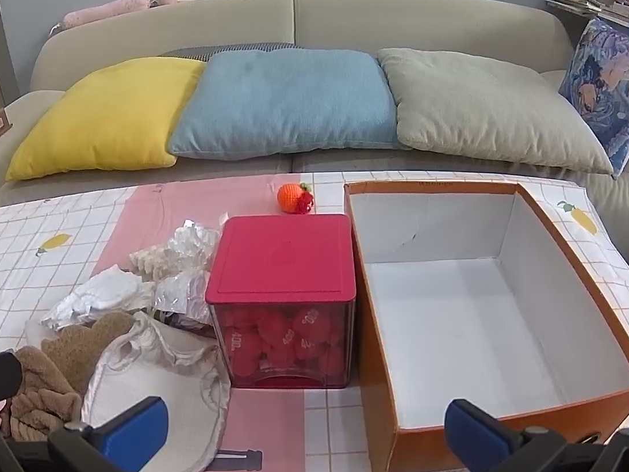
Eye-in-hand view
- Looking at the red box at (x=280, y=294), how wide is it?
A: 23.0 centimetres B: 11.2 centimetres
- B
- Measure the red box at (x=280, y=294) for me, longest side.
A: 29.7 centimetres B: 16.1 centimetres C: 54.8 centimetres
- B
- So which is further, the orange box at (x=475, y=302) or the red box at (x=280, y=294)?
A: the orange box B: the red box
- A
- I want to know how far the yellow cushion is from the camera.
A: 146.8 centimetres B: 72.3 centimetres C: 35.6 centimetres
- B
